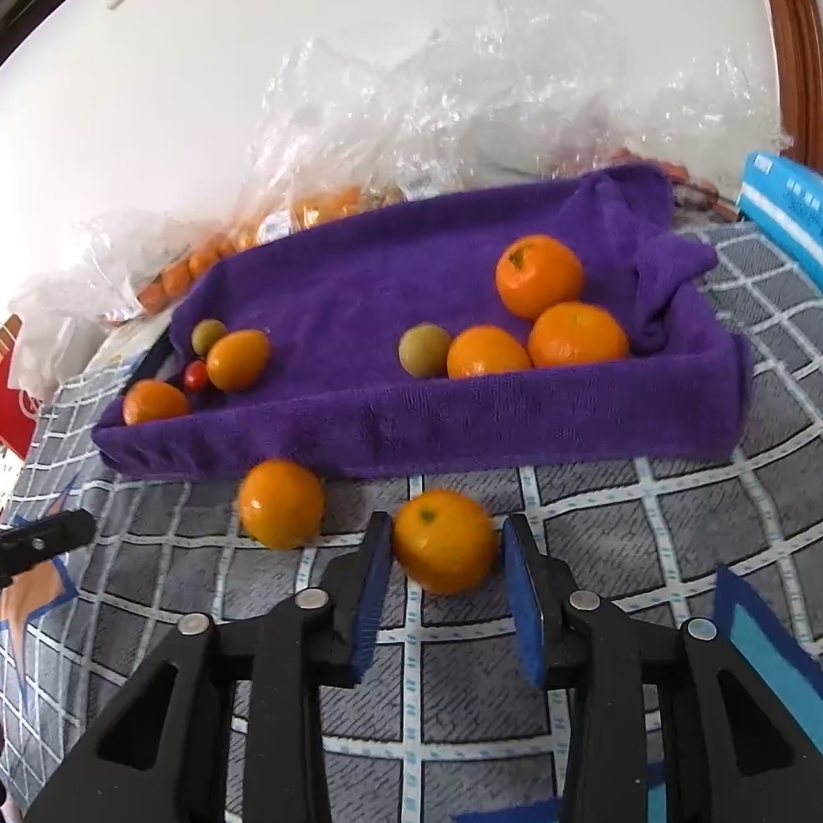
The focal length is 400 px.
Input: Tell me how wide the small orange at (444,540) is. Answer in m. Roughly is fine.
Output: 0.03 m
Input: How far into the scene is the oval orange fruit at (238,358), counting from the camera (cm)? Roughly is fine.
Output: 19 cm
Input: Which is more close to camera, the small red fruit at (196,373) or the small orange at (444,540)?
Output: the small orange
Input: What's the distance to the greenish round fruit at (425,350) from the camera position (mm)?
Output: 167 mm
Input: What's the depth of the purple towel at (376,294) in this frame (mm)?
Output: 240 mm
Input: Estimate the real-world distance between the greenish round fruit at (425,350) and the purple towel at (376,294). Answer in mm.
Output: 96 mm
